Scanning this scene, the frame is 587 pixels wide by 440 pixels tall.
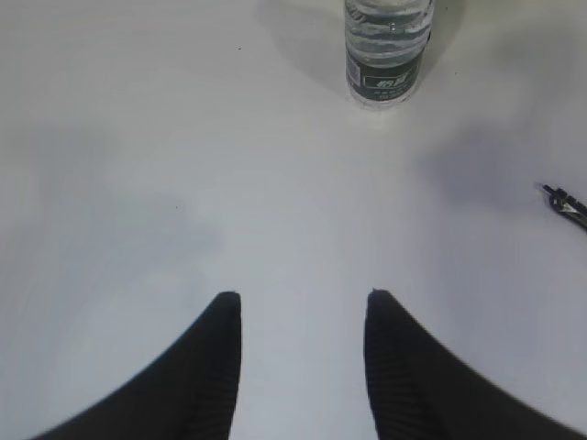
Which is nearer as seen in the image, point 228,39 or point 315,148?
point 315,148

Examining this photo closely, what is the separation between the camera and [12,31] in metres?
0.470

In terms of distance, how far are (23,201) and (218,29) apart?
244mm

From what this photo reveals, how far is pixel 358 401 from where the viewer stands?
0.348 m

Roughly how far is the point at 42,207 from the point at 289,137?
0.776ft

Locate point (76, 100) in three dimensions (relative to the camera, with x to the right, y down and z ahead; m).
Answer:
(-0.210, -0.102, 0.441)

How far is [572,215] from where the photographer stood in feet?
1.158

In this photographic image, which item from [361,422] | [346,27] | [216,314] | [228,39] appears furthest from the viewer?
[228,39]

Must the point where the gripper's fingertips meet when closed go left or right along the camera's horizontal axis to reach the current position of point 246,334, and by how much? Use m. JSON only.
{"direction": "left", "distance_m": 0.041}

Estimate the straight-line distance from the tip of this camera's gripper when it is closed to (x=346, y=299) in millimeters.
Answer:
252

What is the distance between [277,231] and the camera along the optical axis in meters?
0.385

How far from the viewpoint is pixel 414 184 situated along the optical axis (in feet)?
1.241

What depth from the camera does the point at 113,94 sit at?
0.436m

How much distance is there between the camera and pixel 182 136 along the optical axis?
1.367ft

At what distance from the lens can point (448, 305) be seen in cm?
35.4

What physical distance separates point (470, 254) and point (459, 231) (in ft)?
0.066

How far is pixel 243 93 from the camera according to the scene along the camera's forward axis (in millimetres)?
419

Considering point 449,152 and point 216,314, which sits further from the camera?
point 449,152

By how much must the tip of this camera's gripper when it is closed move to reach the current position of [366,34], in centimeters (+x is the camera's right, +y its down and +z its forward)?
(4.6, -14.5, 18.0)

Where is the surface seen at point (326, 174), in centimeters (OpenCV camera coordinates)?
(2.8, -2.7, 39.0)

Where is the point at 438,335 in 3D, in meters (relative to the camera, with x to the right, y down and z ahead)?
(0.112, 0.100, 0.350)

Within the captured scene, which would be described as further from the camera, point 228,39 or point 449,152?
point 228,39

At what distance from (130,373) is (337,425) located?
0.174m

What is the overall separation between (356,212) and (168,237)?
16.5 centimetres

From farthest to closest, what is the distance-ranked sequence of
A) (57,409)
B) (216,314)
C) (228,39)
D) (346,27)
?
(228,39) → (57,409) → (346,27) → (216,314)

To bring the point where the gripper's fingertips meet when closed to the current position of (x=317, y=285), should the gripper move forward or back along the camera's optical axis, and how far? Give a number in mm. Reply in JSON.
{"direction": "forward", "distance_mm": 250}

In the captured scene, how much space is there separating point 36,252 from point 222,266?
0.569ft
